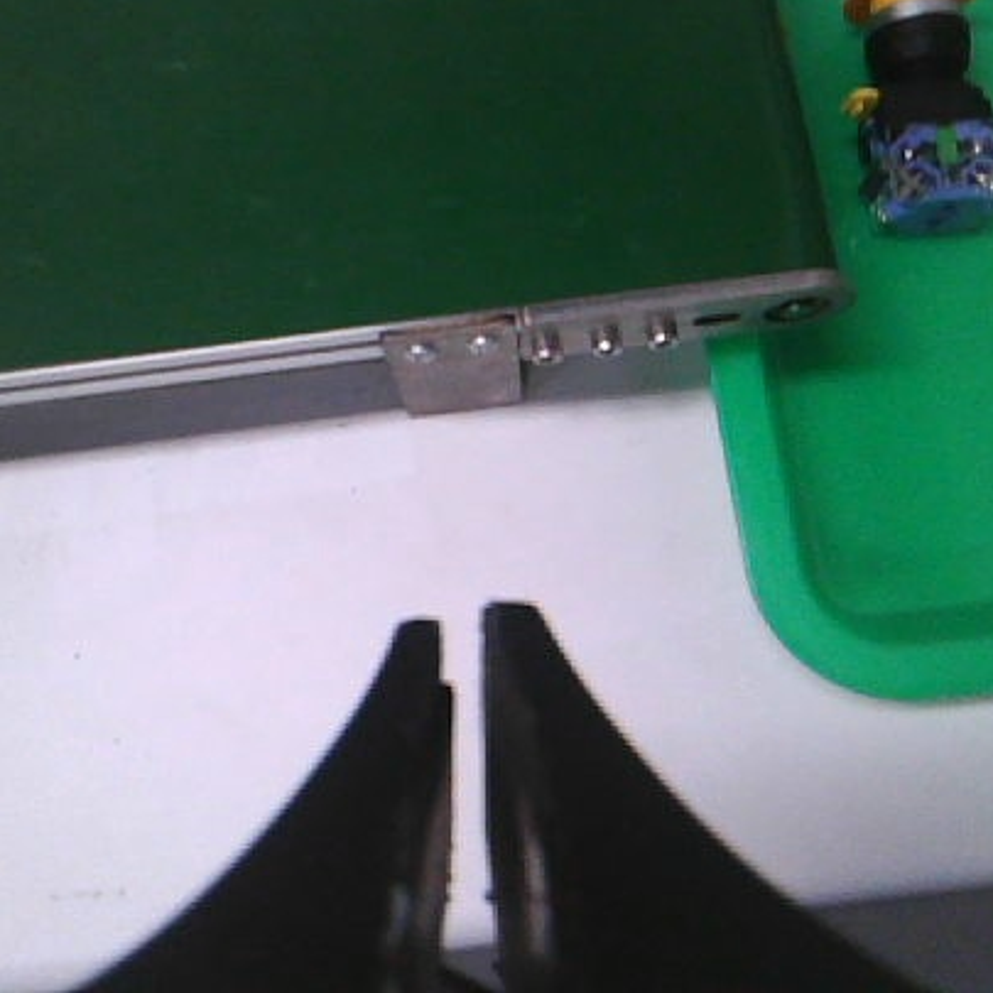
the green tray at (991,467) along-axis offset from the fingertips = 206 mm.
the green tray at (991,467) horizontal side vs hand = Right.
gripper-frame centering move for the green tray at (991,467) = 142 mm right, then 69 mm down.
